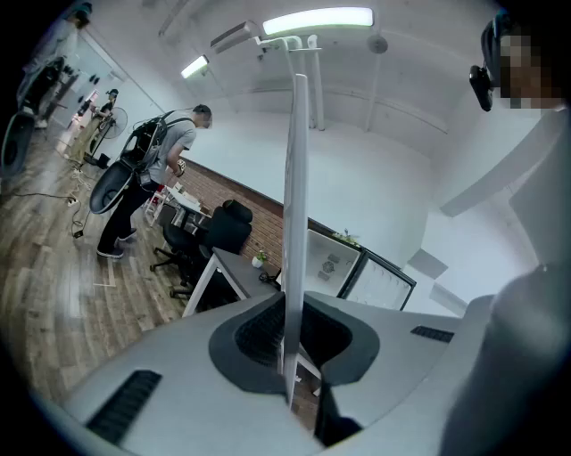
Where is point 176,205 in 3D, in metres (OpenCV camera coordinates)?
(-1.812, -0.359, 1.834)

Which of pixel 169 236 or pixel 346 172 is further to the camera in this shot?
pixel 346 172

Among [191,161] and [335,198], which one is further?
[191,161]

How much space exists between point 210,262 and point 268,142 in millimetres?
1985

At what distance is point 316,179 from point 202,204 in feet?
6.242

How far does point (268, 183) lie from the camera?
1717 millimetres

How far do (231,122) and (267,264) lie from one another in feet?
10.467

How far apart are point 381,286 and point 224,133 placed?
11.475ft

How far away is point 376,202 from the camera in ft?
4.251

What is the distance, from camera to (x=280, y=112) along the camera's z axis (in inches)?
84.34

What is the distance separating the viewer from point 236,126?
7.741 ft

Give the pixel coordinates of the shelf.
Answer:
(294, 206)

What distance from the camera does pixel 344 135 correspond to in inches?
64.96

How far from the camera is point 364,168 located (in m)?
1.438

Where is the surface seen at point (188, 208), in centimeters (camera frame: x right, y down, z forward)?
(-124.2, -23.2, 148.2)

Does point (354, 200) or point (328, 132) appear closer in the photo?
point (354, 200)

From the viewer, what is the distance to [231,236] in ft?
4.599

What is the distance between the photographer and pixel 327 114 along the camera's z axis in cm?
175.3
